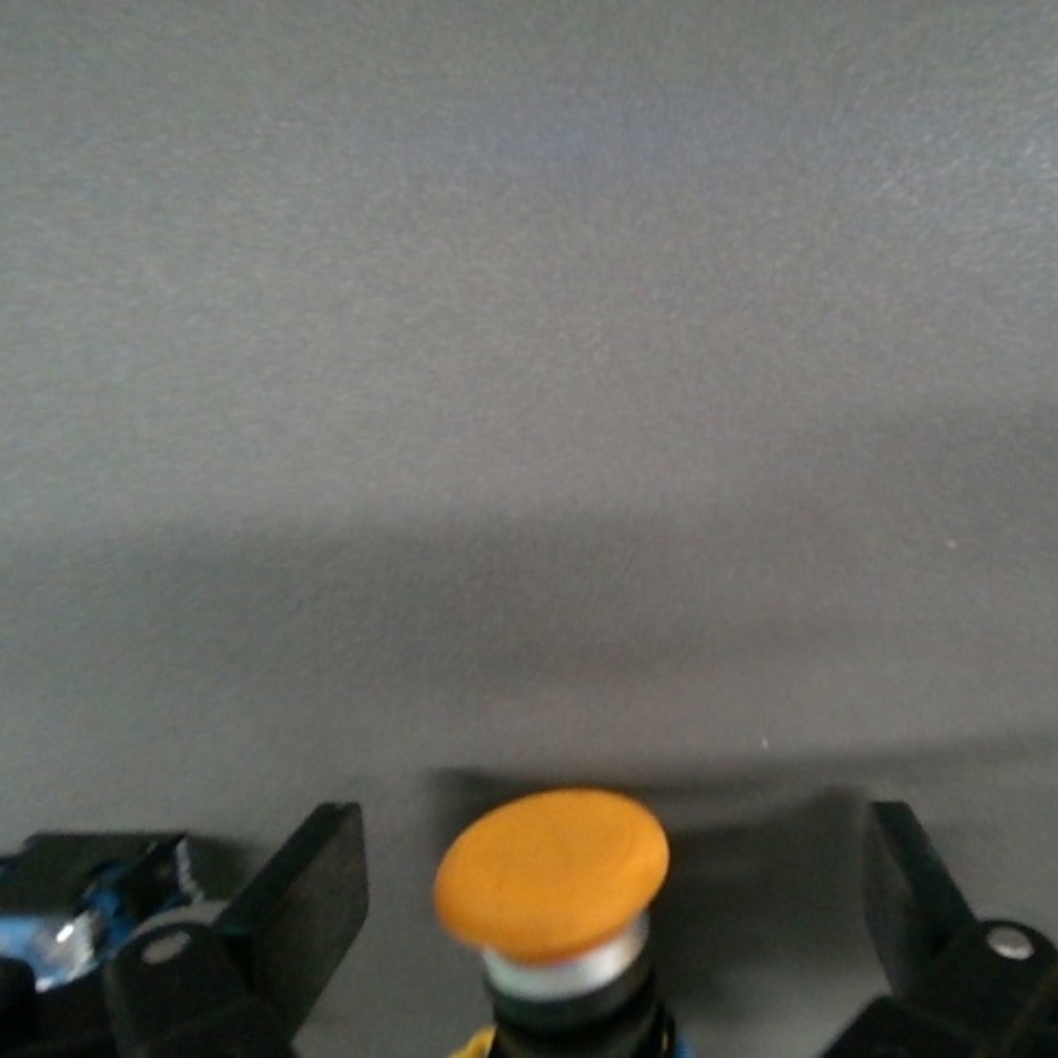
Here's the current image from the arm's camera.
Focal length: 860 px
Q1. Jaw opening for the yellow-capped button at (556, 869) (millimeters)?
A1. 38 mm

